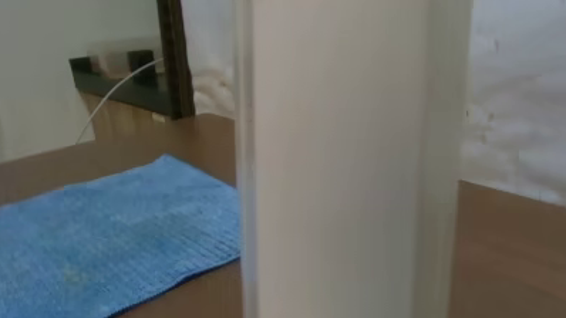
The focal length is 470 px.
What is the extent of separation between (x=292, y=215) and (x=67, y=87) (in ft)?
5.165

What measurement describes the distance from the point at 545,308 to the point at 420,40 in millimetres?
321

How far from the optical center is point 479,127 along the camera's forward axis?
486 mm

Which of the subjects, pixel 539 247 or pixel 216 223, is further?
pixel 216 223

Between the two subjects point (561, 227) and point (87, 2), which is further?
point (87, 2)

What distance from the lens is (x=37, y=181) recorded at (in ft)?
2.084

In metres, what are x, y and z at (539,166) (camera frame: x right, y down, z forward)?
(0.258, 0.008, 0.442)

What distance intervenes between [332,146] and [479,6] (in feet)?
1.551

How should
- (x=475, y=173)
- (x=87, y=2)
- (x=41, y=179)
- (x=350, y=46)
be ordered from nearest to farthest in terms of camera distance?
(x=350, y=46)
(x=475, y=173)
(x=41, y=179)
(x=87, y=2)

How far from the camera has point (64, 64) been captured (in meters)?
1.462

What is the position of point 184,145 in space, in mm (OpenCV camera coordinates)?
(-147, -20, 730)

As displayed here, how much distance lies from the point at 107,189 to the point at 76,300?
0.229 meters

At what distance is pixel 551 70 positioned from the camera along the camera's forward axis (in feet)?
1.361

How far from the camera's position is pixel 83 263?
0.425 metres

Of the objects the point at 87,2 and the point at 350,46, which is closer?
the point at 350,46

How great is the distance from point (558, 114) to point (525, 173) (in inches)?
2.77

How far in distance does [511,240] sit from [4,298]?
41.8 cm

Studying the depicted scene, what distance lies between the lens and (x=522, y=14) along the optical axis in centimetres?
42.6

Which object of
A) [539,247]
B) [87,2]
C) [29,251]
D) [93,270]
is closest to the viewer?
[539,247]

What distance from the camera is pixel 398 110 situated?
2.11 inches

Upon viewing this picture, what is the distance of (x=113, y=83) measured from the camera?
1346 millimetres

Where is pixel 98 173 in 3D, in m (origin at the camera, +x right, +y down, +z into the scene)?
(-0.240, 0.021, 0.643)

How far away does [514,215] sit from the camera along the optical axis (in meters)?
0.425
